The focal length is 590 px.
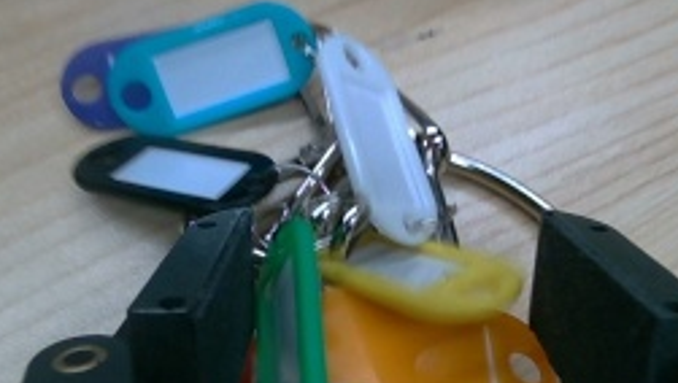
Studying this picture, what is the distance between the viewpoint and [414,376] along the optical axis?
0.310ft

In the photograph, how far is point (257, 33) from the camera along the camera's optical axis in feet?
0.442

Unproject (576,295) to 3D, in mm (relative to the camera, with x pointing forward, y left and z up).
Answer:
(81, -33, -14)

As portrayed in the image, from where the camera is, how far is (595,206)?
0.133m

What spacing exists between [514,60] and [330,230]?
0.074 meters

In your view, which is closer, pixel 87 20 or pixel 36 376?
pixel 36 376

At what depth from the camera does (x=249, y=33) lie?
0.135m

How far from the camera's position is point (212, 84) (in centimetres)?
13.5

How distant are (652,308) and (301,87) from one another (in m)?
0.095

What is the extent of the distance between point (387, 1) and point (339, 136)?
0.217ft

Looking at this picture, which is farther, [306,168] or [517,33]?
[517,33]

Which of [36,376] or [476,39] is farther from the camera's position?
[476,39]

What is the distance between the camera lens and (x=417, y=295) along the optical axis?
3.91 inches

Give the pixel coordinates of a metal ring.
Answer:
(501, 184)

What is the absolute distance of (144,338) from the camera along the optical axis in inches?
2.60

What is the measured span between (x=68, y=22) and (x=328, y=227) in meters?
0.094

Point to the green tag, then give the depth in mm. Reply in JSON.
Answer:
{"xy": [293, 357], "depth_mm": 78}

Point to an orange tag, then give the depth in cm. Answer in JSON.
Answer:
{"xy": [428, 370], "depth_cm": 9.6}

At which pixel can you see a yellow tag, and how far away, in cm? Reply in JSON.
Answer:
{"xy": [428, 281], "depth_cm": 10.3}

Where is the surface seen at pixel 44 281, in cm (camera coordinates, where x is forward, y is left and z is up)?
(12.0, 6.1, -1.9)

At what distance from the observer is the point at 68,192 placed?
13.0 centimetres
